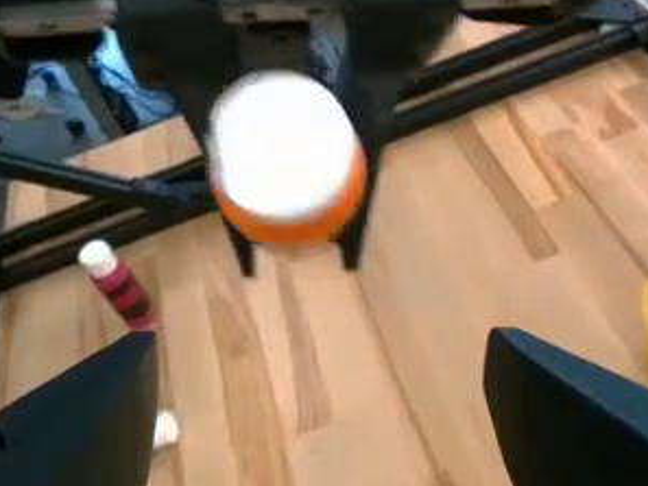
<question>Depth difference? the spot at (265, 284) vs. the spot at (51, 423).</question>
<answer>Estimated 23.3 in.</answer>
<question>I need to know if the spot at (542, 88) is closer than 50 in to the camera. (Y/N)</question>
<answer>Y</answer>
<question>The spot at (524, 227): less than 18 in from camera? (Y/N)</question>
<answer>N</answer>
<question>Can you tell if the spot at (289, 308) is more than 16 in away from the camera? (Y/N)</question>
<answer>Y</answer>
<question>Measure how far the spot at (60, 216) and the spot at (404, 129) are from each other.</question>
<answer>Just about 15.3 in.</answer>
<question>depth from camera for the spot at (60, 216)</question>
<answer>I'd say 30.6 in.</answer>
<question>Measure the spot at (542, 88) to the spot at (51, 423), straight line.</question>
<answer>Looks like 28.8 in.</answer>
